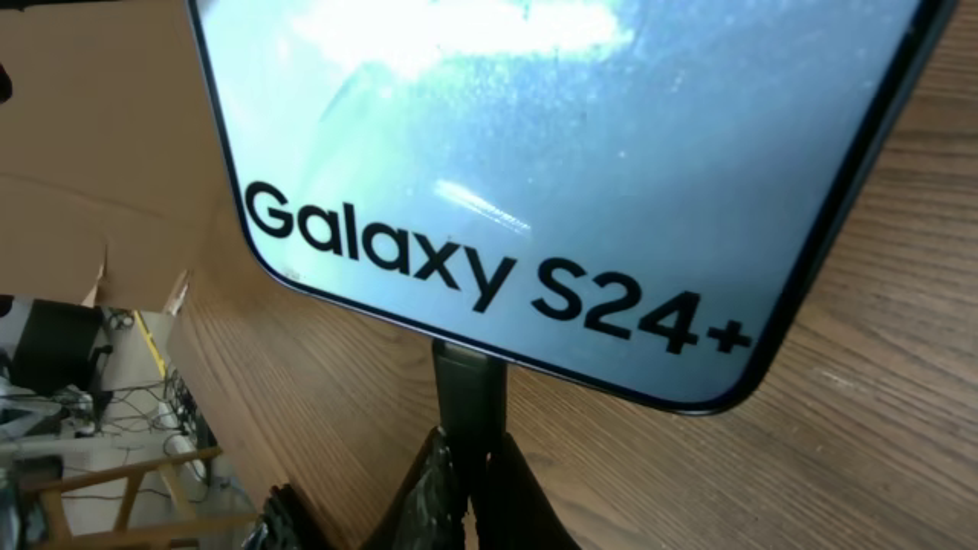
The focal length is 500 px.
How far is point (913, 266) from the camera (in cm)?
24.2
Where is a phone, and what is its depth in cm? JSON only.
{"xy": [552, 176], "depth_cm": 5.5}
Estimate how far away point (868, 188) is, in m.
0.260
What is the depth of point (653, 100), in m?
0.049
